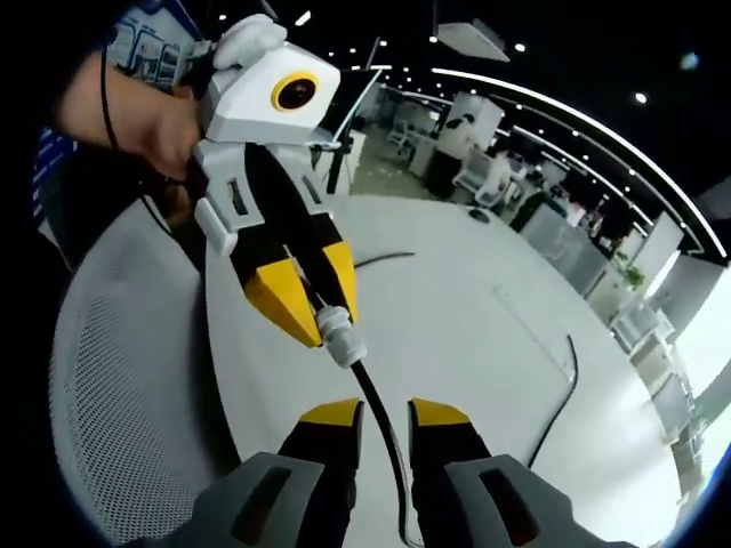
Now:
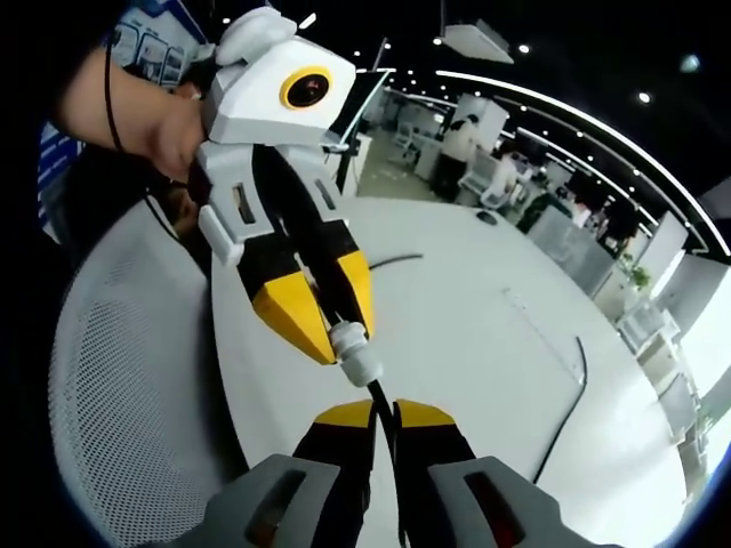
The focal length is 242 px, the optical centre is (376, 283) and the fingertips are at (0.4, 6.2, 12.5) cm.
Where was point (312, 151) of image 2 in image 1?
[299, 150]
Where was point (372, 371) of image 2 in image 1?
[356, 351]
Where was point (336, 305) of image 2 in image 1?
[321, 291]
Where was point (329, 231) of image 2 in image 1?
[315, 223]
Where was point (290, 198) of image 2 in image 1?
[279, 192]
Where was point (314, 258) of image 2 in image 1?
[301, 247]
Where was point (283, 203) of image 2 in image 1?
[273, 197]
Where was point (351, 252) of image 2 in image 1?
[336, 242]
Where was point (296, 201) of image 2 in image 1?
[284, 195]
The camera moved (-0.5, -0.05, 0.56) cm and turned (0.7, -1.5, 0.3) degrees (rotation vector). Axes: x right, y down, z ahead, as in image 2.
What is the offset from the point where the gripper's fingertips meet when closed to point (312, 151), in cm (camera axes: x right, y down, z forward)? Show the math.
Match in image 1: (299, 150)
Lens distortion: too large to triangulate
Depth ~ 14.5 cm
Right of the camera ~ -4.4 cm
Down from the camera ~ -9.2 cm
From the fingertips = (right, down, depth) - fingertips = (-4.4, -9.2, 14.5) - (0.4, 6.2, 12.5) = (-4.8, -15.4, 2.0) cm
Is that point where the fingertips would close? no
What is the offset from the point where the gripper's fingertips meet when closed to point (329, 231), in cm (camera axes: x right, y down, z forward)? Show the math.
Match in image 1: (315, 223)
Lens distortion: small
Without the rotation = (315, 223) rotated by (-0.7, 1.5, -0.3) degrees = (322, 227)
Disparity in x = 322 - 329 = -7 px, too small to triangulate
Depth ~ 13.2 cm
Right of the camera ~ -2.6 cm
Down from the camera ~ -3.0 cm
From the fingertips = (right, down, depth) - fingertips = (-2.6, -3.0, 13.2) - (0.4, 6.2, 12.5) = (-3.0, -9.2, 0.7) cm
Is that point where the fingertips would close? no
